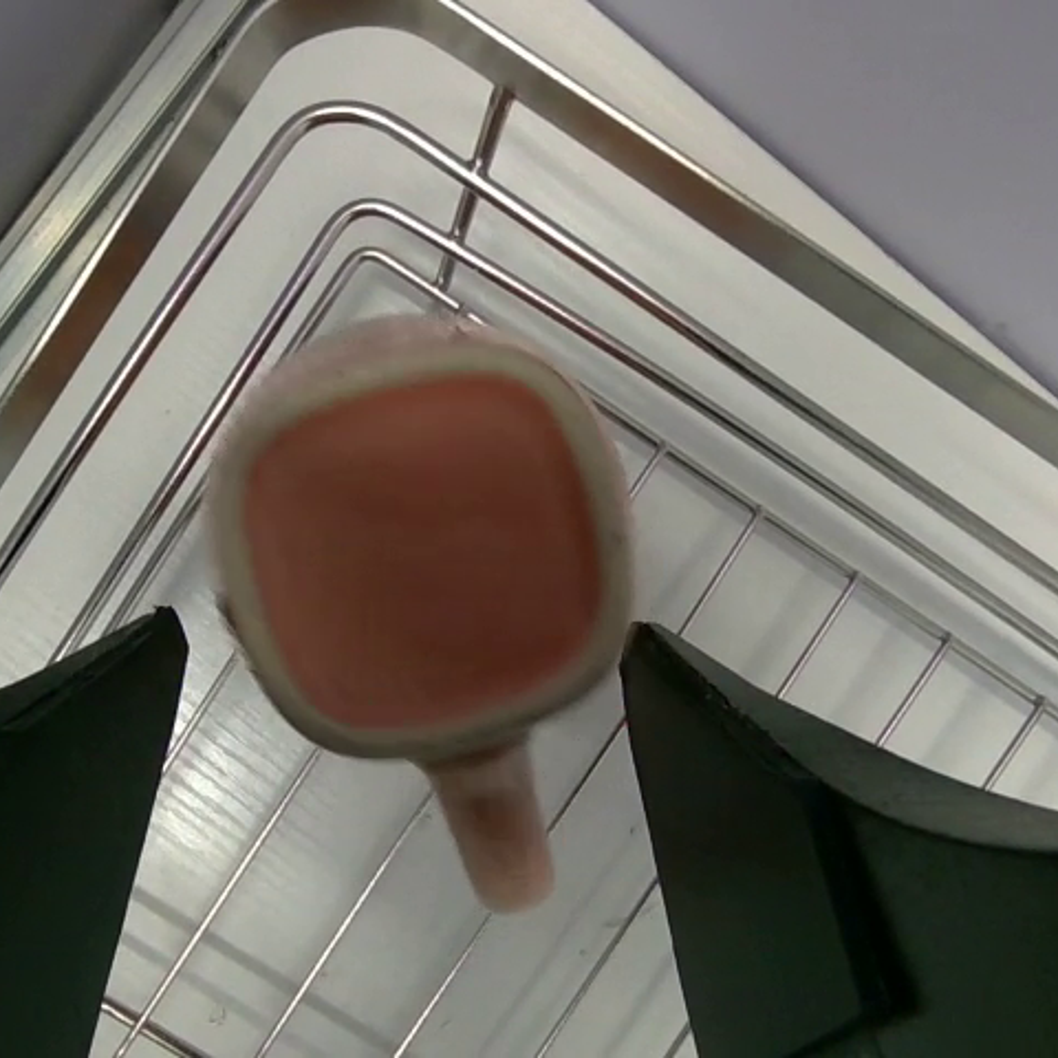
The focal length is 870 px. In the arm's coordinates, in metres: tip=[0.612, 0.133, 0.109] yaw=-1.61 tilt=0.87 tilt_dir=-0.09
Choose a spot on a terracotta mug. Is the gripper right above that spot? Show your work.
Terracotta mug: at (419, 554)
Spot straight below the gripper: (401, 637)
Error right in the picture ≈ 0.001 m
Error up in the picture ≈ 0.016 m
Picture right, in the arm's axes = (cos(yaw), sin(yaw)) = (cos(-1.61), sin(-1.61)) = (-0.039, -0.999)
Picture up, in the arm's axes = (-sin(yaw), cos(yaw)) = (0.999, -0.039)
Move = error right * picture right + error up * picture up = 0.001 * (-0.039, -0.999) + 0.016 * (0.999, -0.039) = (0.016, -0.002) m
Target = tip + move = (0.612, 0.133) + (0.016, -0.002) = (0.628, 0.131) m
Distance to move = sqrt(0.016^2 + (-0.002)^2) = 0.016 m
Lined up (within 0.02 m)? 0.016 < 0.02, so yes
